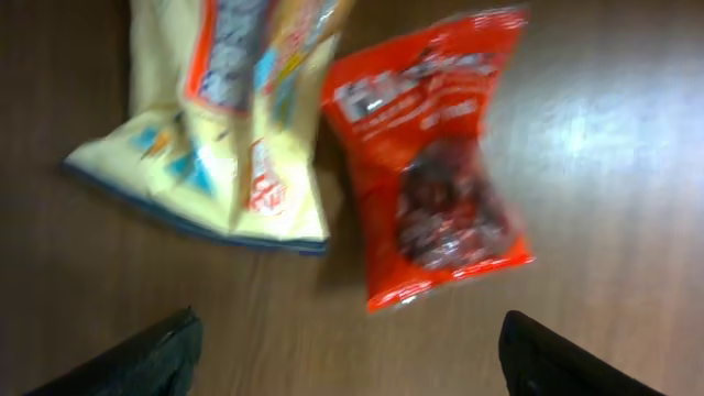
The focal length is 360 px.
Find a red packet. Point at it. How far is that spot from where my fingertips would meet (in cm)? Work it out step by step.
Where the fingertips would meet: at (348, 327), depth ≈ 9.5 cm
Red packet: at (433, 165), depth ≈ 18.3 cm
Forward = object depth − fingertip depth = 18.3 − 9.5 = 8.8 cm
Right of the fingertips ≈ 4.4 cm
Down from the fingertips ≈ -5.1 cm
Distance = √(forward² + right² + down²) = √(8.8² + 4.4² + (-5.1)²) = 11.1 cm
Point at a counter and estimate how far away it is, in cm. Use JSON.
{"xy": [616, 132], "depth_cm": 23.7}
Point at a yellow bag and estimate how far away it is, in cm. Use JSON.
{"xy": [220, 122], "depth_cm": 17.5}
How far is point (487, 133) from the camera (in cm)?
22.9
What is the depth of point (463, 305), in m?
0.238
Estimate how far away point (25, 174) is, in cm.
20.5
